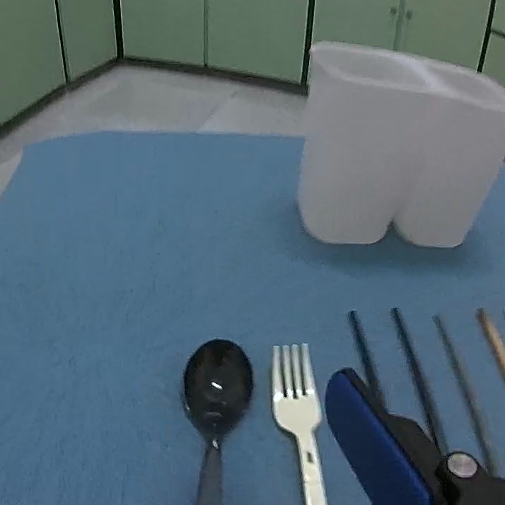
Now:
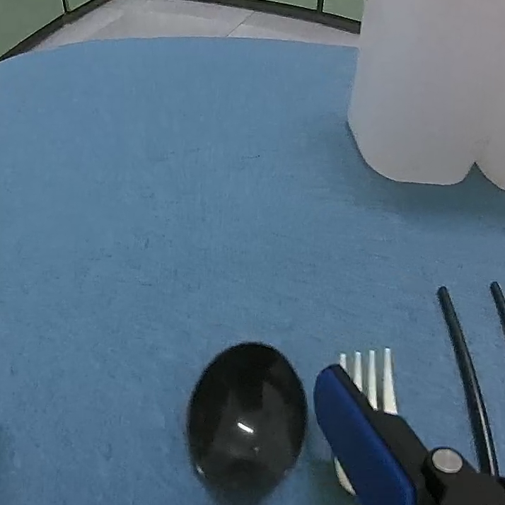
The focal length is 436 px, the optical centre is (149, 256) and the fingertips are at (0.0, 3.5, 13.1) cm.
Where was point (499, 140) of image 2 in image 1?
[409, 210]
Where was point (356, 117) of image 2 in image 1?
[302, 197]
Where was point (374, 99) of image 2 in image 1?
[313, 186]
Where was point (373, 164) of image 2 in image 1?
[312, 231]
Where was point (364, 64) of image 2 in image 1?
[308, 159]
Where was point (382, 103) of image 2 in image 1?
[318, 189]
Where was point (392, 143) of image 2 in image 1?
[327, 216]
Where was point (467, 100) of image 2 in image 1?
[377, 184]
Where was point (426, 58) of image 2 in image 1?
[347, 158]
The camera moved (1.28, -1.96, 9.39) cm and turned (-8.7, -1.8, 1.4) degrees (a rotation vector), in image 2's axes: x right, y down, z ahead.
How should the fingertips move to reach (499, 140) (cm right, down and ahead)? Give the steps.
Match in image 1: (409, 210)
Lens distortion: too large to triangulate
Depth by eye ≈ 16.9 cm
Right of the camera ≈ 18.6 cm
Down from the camera ≈ -6.2 cm
From the fingertips = (right, down, depth) - fingertips = (18.6, -6.2, 16.9) - (0.0, 3.5, 13.1) = (18.6, -9.7, 3.8) cm
Between the fingers? no
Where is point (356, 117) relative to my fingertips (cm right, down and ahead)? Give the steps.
Match in image 1: (302, 197)
Lens distortion: too large to triangulate
Depth by eye ≈ 19.9 cm
Right of the camera ≈ 10.7 cm
Down from the camera ≈ -7.2 cm
From the fingertips = (right, down, depth) - fingertips = (10.7, -7.2, 19.9) - (0.0, 3.5, 13.1) = (10.7, -10.7, 6.8) cm
Between the fingers? no
